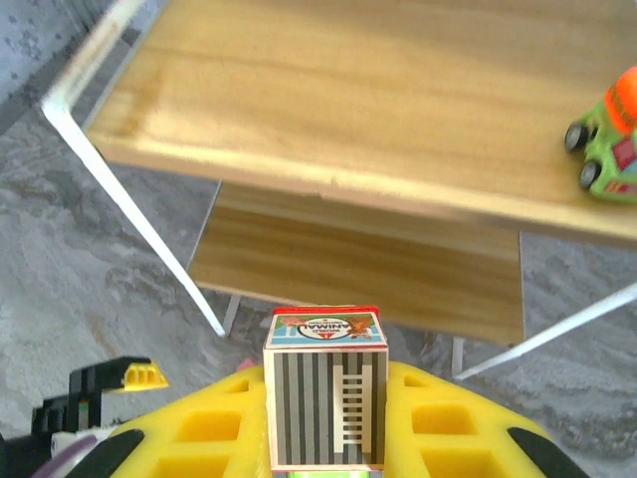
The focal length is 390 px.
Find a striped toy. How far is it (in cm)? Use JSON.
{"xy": [325, 378], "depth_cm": 7.7}
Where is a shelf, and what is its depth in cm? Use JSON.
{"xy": [328, 90], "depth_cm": 20.3}
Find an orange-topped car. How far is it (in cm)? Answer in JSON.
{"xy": [609, 134], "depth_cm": 16.7}
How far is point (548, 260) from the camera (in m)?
0.532
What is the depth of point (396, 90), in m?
0.204
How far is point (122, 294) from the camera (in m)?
0.496
